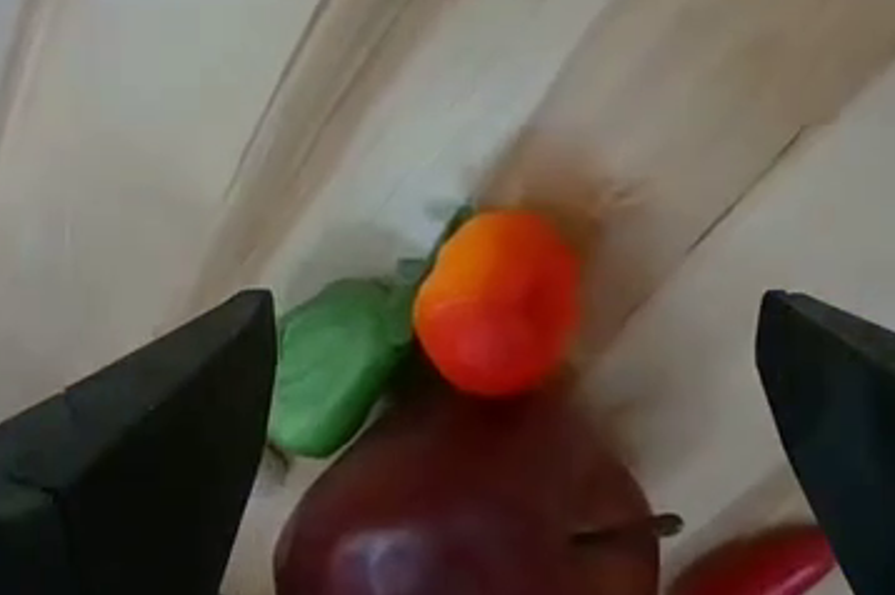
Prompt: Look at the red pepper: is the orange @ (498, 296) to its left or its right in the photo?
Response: Left

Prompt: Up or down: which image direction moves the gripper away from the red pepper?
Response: Up

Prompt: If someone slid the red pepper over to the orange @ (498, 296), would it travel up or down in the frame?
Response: Up

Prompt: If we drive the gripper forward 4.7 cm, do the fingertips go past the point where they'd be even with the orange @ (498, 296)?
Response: Yes

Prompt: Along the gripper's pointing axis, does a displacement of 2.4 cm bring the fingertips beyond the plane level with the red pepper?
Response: No

